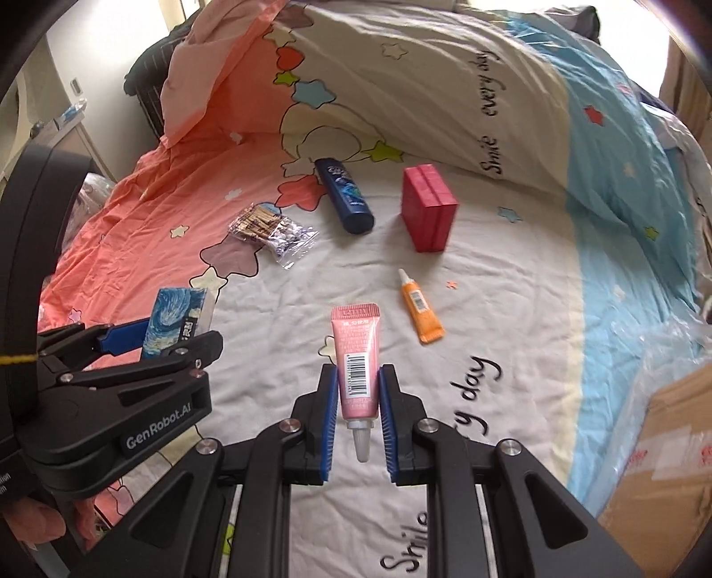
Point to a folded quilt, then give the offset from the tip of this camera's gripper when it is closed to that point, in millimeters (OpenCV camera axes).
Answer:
(445, 89), offset (115, -317, 132)

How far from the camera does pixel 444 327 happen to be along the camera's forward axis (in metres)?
0.247

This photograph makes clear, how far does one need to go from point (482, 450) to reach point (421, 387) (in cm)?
15.9

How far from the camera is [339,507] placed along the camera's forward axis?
0.582ft

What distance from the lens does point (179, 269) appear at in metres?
0.304

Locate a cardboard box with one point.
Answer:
[663, 449]

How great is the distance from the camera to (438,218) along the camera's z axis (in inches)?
9.62

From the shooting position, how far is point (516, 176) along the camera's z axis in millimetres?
316

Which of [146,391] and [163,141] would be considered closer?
[146,391]

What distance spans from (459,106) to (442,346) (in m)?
0.303

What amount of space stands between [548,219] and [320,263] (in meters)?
0.323

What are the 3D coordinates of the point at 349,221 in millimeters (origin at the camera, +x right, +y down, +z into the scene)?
(-8, -90, 288)

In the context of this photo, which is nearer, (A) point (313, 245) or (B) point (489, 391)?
(B) point (489, 391)

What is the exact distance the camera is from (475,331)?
0.243 m

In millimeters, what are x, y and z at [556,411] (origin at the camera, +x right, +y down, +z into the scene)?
(192, 103, 196)

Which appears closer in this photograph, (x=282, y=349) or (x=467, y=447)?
(x=467, y=447)

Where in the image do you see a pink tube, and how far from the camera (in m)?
(358, 369), 0.118 m

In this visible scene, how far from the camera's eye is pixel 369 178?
357mm

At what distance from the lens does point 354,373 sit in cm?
11.7

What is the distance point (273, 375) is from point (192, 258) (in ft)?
0.668
